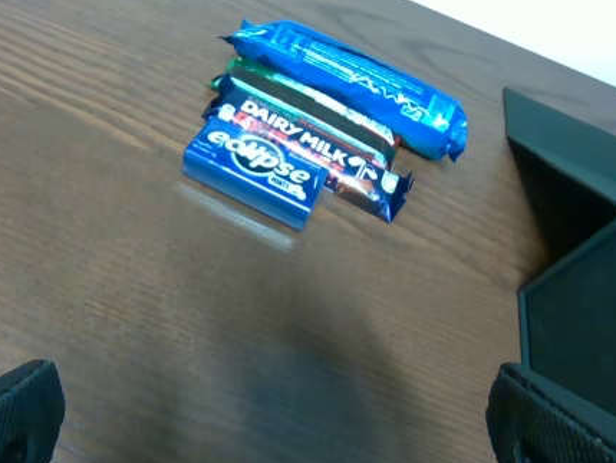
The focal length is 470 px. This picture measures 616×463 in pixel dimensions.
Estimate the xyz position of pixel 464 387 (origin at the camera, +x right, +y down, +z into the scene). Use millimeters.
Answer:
(80, 80, 249)

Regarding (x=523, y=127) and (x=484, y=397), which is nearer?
(x=484, y=397)

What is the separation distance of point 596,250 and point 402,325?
0.363ft

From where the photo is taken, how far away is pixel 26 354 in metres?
0.186

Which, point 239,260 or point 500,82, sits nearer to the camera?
point 239,260

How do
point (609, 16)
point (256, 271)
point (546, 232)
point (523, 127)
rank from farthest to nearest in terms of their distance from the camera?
point (609, 16), point (523, 127), point (546, 232), point (256, 271)

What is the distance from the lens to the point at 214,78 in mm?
314

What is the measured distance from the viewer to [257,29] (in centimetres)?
32.0

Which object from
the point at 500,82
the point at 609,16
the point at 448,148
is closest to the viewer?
the point at 448,148

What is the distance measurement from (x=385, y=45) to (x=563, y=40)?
23.7 centimetres

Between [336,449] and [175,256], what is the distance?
0.119 meters

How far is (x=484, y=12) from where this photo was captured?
1.733ft

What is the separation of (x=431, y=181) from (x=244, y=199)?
14.6 cm

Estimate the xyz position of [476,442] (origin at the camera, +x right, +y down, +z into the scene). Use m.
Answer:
(0.080, 0.102, 0.233)

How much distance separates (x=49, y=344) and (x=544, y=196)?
35.5 cm

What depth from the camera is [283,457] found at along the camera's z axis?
7.82 inches

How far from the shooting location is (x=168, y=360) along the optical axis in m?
0.205

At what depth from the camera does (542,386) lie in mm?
83

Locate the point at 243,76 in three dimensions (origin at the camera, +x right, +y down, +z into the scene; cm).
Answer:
(-4.4, -10.4, 31.0)

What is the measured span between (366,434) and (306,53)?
238 millimetres

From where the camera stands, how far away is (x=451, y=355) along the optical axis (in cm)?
25.8

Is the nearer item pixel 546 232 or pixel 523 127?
pixel 546 232

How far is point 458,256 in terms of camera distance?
304 millimetres
